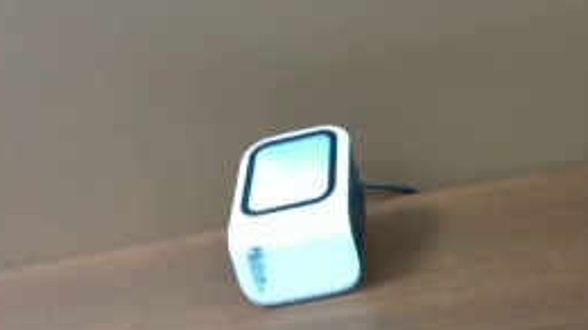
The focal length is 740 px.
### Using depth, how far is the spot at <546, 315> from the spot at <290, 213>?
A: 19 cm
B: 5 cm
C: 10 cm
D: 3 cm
A: 19 cm

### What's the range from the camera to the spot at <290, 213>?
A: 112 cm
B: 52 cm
B: 52 cm

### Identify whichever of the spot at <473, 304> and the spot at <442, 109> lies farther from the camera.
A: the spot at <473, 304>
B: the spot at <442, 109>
B: the spot at <442, 109>

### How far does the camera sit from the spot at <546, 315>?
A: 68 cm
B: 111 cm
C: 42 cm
C: 42 cm

